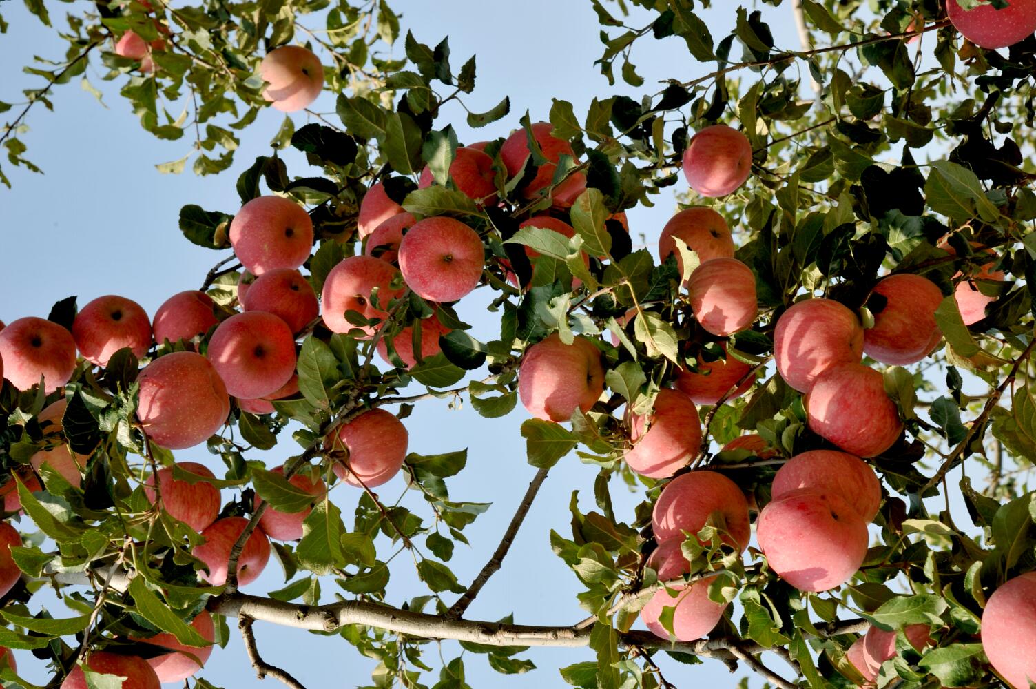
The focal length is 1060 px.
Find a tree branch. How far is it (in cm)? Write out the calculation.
Position in the image: (499, 548)
Edges: (454, 619), (548, 468)
Span in pixels = √((548 − 454)² + (619 − 468)²) = 178 px
True span ≈ 16.7 cm
Depth = focal length × true span / span in pixels = 1060 × 16.7 / 178 = 99.4 cm
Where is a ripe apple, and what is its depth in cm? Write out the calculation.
Position in the image: (812, 539)
Edges: (760, 514), (862, 563)
Span in pixels = √((862 − 760)² + (563 − 514)²) = 113 px
True span ≈ 8.0 cm
Depth = focal length × true span / span in pixels = 1060 × 8.0 / 113 = 75.0 cm
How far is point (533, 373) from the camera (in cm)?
88.4
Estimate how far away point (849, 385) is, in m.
0.791
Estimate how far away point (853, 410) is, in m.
0.792
